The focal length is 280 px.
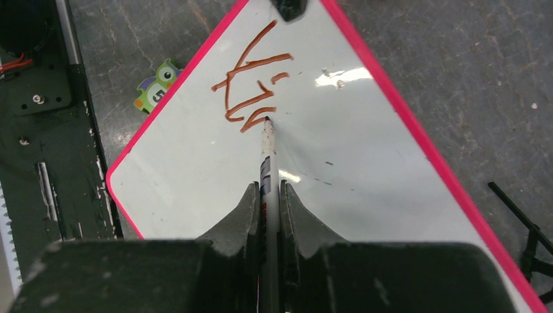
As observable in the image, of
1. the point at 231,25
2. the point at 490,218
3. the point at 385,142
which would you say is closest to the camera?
the point at 385,142

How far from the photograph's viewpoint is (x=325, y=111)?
0.160 metres

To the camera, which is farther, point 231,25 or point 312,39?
point 231,25

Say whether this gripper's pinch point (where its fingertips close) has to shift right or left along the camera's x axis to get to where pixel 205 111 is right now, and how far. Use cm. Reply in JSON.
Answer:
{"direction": "left", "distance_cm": 4.9}

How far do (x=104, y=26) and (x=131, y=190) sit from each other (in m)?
0.215

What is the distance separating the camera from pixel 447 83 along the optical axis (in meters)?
0.364

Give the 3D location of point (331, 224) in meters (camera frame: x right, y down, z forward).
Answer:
(0.036, 0.043, 0.179)

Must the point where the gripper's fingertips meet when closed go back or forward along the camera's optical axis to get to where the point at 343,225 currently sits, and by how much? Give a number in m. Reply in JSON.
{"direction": "forward", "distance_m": 0.026}

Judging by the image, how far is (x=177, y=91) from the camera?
0.691 ft

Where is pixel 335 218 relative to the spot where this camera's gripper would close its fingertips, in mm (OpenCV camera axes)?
(39, 21, 27)

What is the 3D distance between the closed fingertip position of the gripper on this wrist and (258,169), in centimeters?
4.9

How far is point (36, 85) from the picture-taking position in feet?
1.082

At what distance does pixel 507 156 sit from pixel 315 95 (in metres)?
0.348

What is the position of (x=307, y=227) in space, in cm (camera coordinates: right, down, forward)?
(1.0, 2.1, 8.5)

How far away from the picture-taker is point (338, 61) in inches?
5.77

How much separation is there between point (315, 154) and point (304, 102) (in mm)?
32

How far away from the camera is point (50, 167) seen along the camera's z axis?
33.5 centimetres

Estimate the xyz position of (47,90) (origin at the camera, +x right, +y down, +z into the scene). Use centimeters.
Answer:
(-27.0, -7.9, 33.0)

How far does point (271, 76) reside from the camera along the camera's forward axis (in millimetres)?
169

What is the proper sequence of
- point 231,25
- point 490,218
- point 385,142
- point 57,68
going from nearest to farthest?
point 385,142 → point 231,25 → point 57,68 → point 490,218

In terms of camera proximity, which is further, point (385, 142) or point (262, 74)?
point (262, 74)

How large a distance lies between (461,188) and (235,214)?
115 mm

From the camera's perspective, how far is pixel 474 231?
142 millimetres

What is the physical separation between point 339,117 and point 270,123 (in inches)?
1.70

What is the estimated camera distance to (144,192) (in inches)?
10.96

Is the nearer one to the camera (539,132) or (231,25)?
(231,25)

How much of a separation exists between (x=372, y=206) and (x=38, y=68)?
0.398 metres
